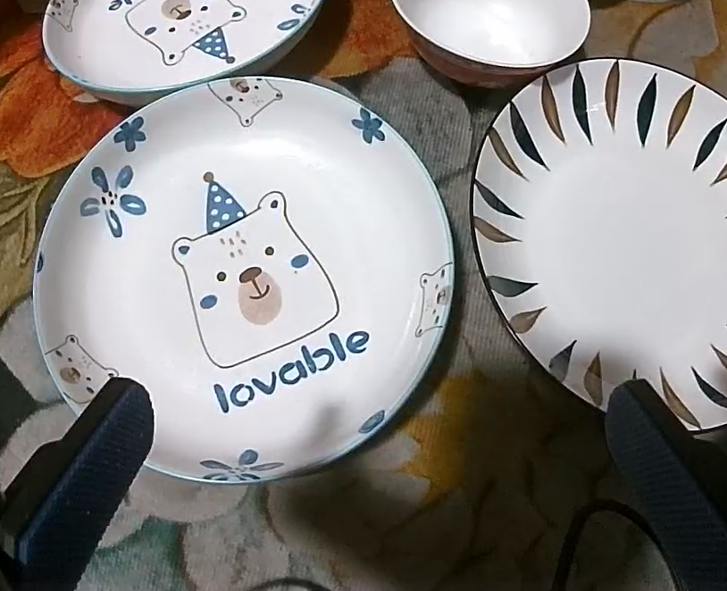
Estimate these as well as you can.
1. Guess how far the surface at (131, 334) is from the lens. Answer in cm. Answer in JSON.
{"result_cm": 24.3}
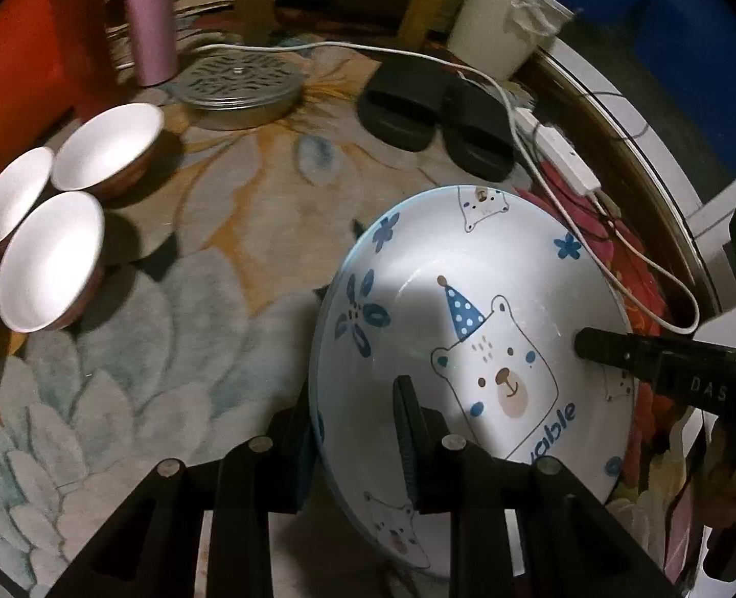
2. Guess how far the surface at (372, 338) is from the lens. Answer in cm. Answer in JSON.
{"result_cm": 13.1}
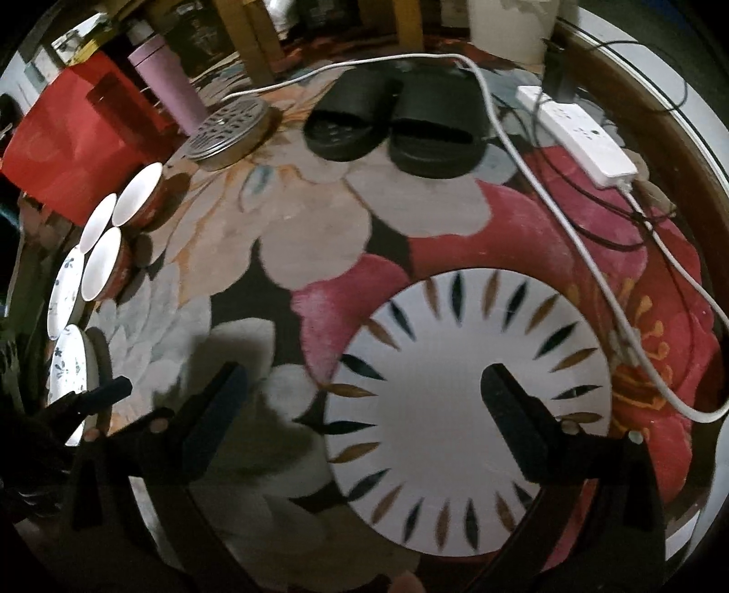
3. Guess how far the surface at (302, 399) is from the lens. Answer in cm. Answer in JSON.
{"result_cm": 20.1}
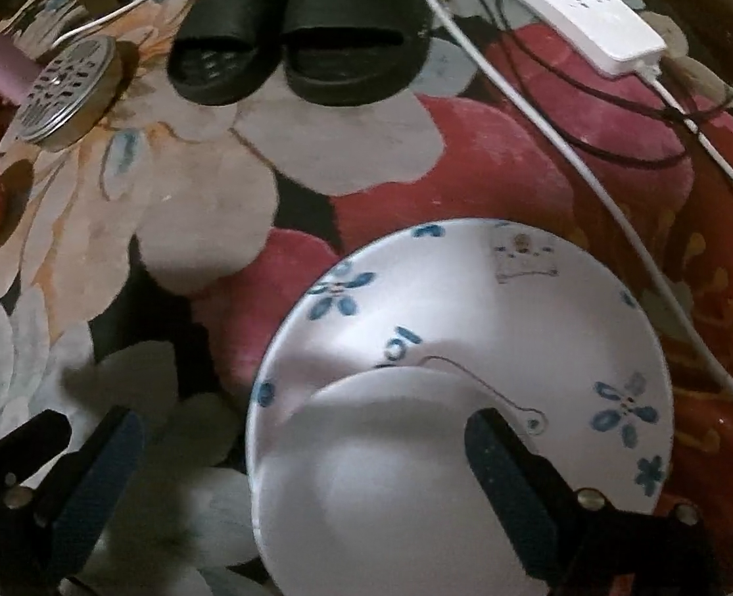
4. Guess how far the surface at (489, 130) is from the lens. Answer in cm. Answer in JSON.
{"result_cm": 24.3}
